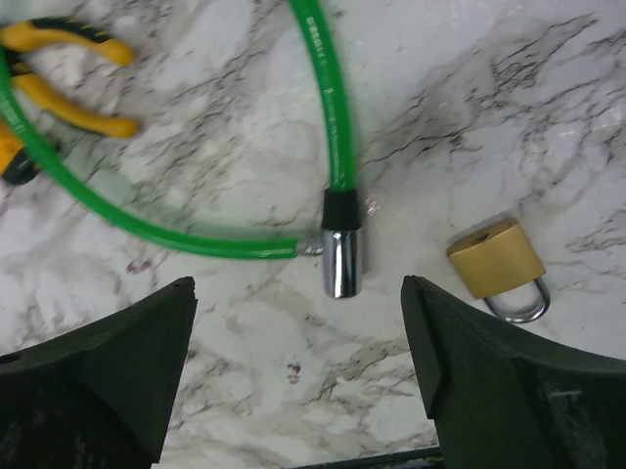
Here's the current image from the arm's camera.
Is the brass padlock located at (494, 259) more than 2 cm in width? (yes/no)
Yes.
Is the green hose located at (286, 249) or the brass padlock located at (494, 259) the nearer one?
The brass padlock.
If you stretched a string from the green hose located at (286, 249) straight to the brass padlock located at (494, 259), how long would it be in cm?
10.8 cm.
